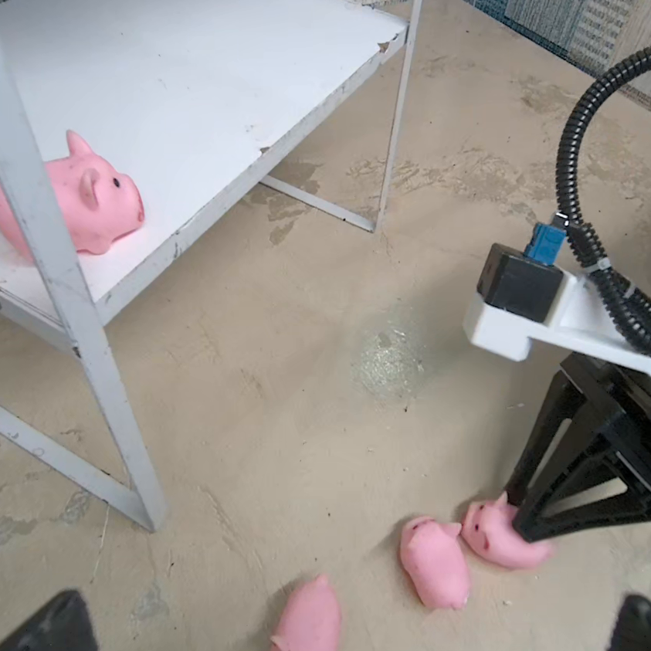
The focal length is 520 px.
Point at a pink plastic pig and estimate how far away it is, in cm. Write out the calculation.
Pixel: (306, 635)
Edge pixels: (274, 633), (337, 641)
Apparent span = √((337 - 274)² + (641 - 633)²) = 64 px
Actual span ≈ 3.0 cm
Distance = focal length × actual span / apparent span = 520 × 3.0 / 64 = 24.4 cm
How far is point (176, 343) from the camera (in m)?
0.37
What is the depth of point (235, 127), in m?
0.24
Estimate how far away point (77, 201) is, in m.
0.17
